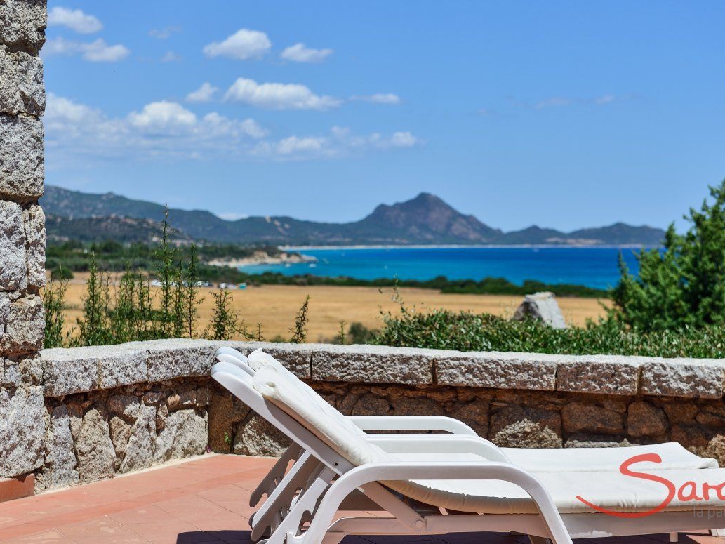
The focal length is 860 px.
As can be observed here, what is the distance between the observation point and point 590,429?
5.63m

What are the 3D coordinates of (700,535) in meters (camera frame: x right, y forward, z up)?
(1.82, 4.54, -1.42)

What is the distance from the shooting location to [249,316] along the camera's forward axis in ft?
82.3

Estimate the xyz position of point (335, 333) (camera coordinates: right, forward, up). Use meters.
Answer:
(-0.70, 21.98, -1.57)

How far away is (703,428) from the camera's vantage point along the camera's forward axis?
18.1ft

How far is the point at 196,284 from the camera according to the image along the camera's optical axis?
7206 millimetres

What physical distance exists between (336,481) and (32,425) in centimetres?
244

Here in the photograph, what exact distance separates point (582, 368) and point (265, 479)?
7.53ft

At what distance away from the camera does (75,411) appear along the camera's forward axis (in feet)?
17.3

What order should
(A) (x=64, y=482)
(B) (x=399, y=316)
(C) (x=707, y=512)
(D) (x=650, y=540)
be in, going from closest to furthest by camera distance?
1. (C) (x=707, y=512)
2. (D) (x=650, y=540)
3. (A) (x=64, y=482)
4. (B) (x=399, y=316)

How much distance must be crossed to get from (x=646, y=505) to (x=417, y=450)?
0.99 meters

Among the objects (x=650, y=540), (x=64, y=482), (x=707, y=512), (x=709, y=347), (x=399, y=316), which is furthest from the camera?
(x=399, y=316)

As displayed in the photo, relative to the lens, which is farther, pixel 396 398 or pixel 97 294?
pixel 97 294

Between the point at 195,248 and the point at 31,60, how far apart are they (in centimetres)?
271

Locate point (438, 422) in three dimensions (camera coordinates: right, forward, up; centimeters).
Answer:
(40, 449, -79)

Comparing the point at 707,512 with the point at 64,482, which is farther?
the point at 64,482

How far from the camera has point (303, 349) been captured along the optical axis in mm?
6011

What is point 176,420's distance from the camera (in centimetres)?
594

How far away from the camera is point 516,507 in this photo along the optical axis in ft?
11.3

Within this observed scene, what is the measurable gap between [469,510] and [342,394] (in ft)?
8.54

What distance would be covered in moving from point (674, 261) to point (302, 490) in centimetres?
962

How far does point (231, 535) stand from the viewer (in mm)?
4307

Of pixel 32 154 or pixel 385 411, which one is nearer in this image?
pixel 32 154
